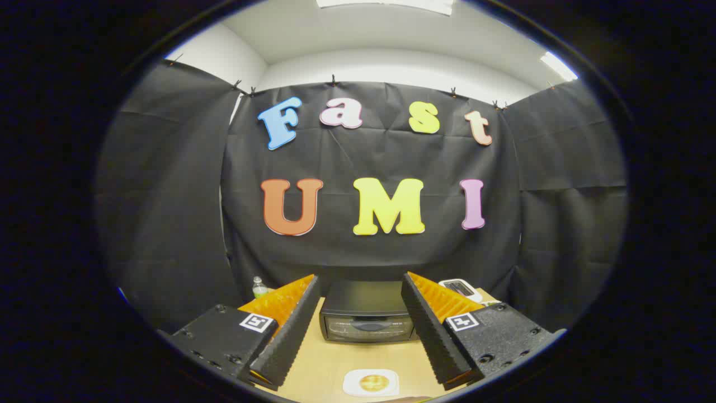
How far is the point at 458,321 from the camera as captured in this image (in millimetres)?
61

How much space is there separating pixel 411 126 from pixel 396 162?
0.285 meters

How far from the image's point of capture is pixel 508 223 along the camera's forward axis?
869 mm

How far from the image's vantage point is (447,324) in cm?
6.1

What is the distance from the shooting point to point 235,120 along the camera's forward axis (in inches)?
31.82

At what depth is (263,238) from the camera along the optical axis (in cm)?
80.1

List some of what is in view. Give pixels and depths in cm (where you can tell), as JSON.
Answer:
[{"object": "food", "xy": [373, 383]}, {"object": "small white plate", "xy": [351, 383]}, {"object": "oven", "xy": [366, 313], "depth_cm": 41.3}, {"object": "white appliance", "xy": [459, 287], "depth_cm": 55.5}, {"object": "clear bottle", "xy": [259, 286]}, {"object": "table", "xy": [326, 364]}]

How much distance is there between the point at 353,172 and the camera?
89.7 centimetres

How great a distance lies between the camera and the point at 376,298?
498mm

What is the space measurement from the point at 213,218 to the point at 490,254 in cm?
154.3

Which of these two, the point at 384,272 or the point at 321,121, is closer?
the point at 384,272

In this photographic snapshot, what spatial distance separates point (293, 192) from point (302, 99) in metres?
0.692

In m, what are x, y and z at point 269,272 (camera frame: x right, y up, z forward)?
(-0.467, -0.367, 0.789)

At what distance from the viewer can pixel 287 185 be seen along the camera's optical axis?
0.848 meters

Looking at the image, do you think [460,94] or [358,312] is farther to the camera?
[460,94]

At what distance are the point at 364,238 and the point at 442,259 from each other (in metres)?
0.418

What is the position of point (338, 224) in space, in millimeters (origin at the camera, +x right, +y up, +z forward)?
(-111, -85, 848)

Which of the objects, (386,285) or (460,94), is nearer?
(386,285)
